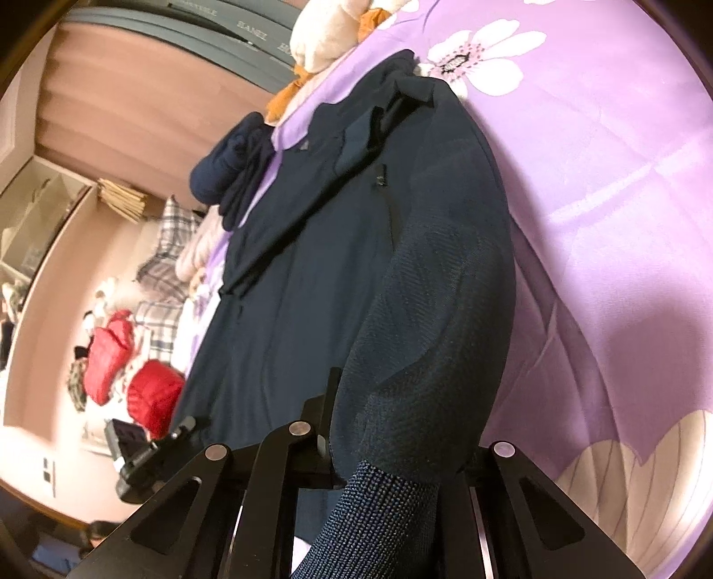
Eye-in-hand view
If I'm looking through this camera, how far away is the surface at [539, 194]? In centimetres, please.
About 11.3 centimetres.

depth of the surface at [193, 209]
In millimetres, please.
About 1465 millimetres.

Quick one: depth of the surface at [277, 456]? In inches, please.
About 2.6 inches.

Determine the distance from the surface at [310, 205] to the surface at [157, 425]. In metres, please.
About 0.714 metres.

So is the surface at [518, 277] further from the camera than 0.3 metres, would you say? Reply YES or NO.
NO.

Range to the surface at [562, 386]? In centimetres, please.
About 8.4 centimetres.

